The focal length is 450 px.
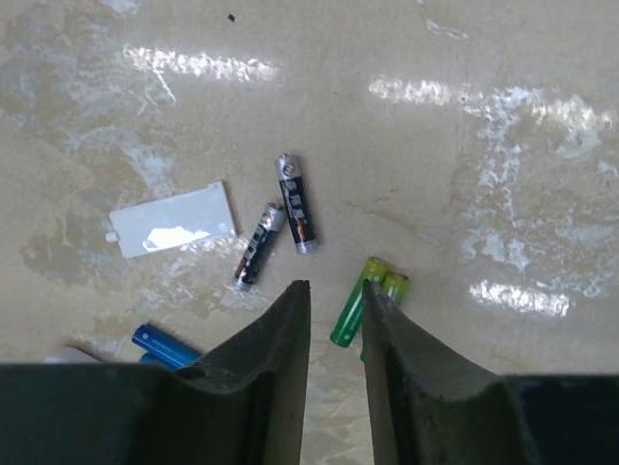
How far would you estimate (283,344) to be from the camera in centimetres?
9.2

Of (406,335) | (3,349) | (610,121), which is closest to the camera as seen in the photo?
(406,335)

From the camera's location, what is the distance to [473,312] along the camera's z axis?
0.196m

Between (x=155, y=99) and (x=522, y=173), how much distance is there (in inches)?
6.43

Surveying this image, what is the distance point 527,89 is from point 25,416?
190mm

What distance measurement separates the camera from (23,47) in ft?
0.709

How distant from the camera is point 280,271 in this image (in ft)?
0.694

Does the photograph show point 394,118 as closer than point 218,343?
Yes

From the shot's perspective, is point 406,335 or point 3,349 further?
point 3,349

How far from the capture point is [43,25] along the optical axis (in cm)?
21.2

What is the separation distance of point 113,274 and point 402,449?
0.661ft

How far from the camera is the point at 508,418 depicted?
3.3 cm

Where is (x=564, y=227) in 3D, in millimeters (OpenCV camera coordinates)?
(107, -2, 180)

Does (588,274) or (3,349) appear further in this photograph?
(3,349)

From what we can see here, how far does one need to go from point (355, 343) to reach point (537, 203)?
10.2cm

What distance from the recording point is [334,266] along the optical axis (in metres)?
0.206

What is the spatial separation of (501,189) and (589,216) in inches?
1.48

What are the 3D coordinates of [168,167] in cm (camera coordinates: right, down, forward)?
(-6.5, -3.0, 21.3)

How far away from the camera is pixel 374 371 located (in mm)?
112

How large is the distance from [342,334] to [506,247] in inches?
3.20

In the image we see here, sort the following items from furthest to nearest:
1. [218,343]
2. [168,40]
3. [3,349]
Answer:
1. [3,349]
2. [218,343]
3. [168,40]

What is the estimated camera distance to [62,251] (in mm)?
235

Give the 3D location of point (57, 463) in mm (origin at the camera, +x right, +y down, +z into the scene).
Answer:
(-17, 15, 31)
